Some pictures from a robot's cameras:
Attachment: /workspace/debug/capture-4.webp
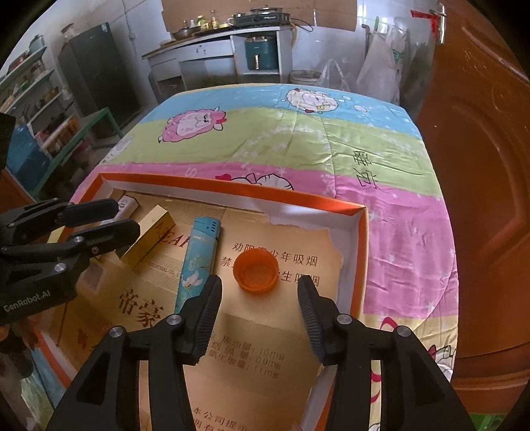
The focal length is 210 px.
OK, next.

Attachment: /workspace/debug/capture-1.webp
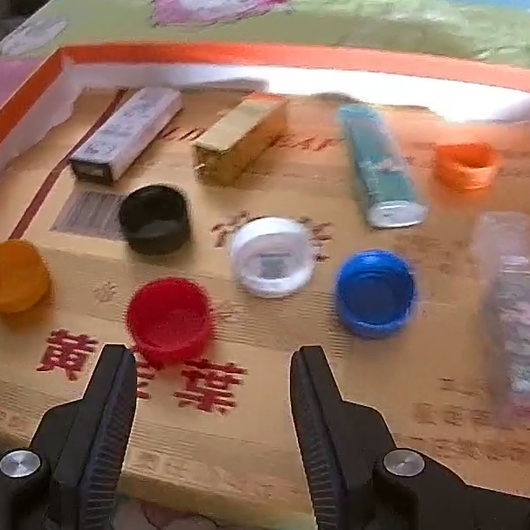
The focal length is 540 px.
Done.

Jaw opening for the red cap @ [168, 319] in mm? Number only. 32
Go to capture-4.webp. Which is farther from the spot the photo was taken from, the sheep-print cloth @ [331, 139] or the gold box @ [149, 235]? sheep-print cloth
